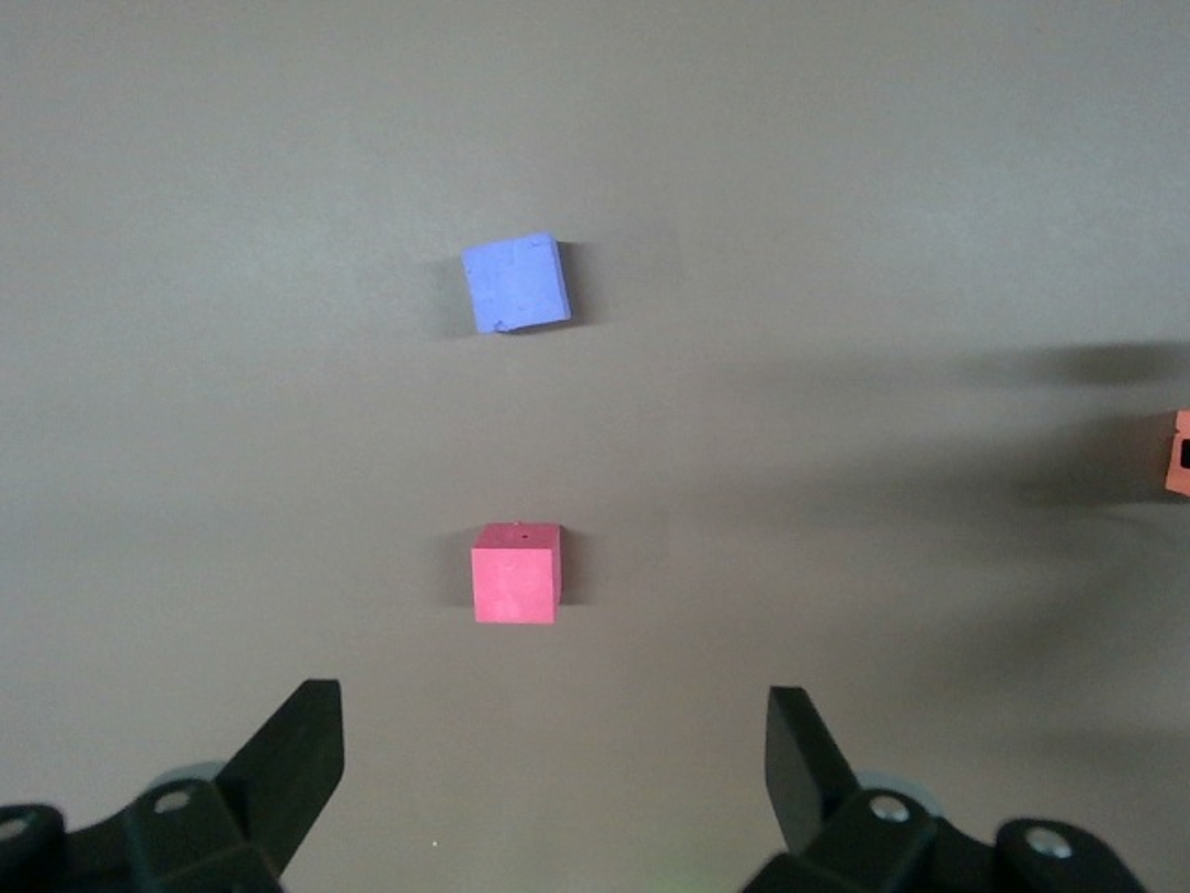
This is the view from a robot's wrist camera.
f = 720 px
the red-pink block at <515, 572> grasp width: 7 cm
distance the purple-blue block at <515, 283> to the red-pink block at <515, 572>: 21 cm
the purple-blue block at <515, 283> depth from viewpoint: 49 cm
